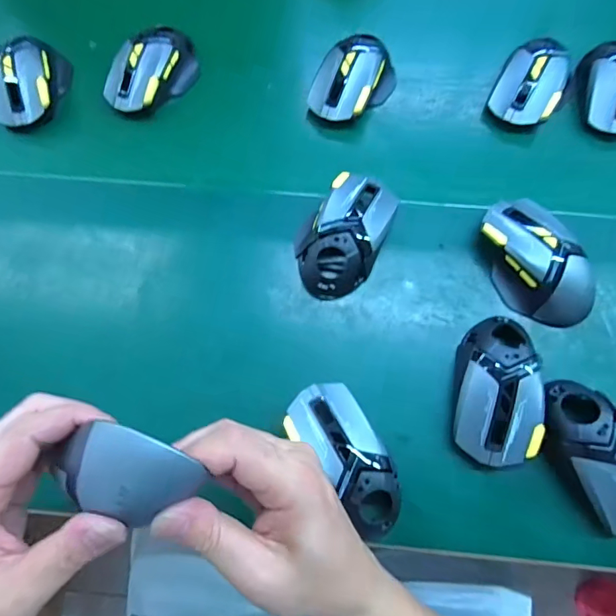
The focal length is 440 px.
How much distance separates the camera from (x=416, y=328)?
0.39 meters

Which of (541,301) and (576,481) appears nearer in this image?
(576,481)

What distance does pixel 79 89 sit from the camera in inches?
18.48

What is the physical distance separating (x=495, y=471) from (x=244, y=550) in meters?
0.22

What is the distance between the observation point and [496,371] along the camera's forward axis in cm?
34.2

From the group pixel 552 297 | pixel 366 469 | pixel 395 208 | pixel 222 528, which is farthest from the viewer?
pixel 395 208

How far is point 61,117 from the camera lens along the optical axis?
0.47 m

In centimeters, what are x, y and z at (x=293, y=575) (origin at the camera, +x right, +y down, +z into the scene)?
(-0.8, 13.5, 22.2)

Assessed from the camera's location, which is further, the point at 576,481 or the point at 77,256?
the point at 77,256

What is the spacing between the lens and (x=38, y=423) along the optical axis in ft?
0.72

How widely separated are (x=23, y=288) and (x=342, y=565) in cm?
36.2

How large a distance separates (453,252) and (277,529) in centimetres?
28.5

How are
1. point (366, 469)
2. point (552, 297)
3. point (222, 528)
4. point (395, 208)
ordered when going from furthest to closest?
point (395, 208), point (552, 297), point (366, 469), point (222, 528)

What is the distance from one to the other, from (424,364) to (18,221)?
1.314 feet

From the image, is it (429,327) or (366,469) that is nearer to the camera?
(366,469)

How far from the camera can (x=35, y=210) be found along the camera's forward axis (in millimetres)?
424

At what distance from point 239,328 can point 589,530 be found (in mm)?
321

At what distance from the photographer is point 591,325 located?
385mm

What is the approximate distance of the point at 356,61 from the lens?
439mm

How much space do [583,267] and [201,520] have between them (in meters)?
0.35

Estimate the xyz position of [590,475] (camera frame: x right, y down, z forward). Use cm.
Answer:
(20.7, 12.3, 32.3)

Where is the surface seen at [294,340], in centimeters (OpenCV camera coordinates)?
(-1.2, 2.9, 39.5)

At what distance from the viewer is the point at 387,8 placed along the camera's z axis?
2.062ft
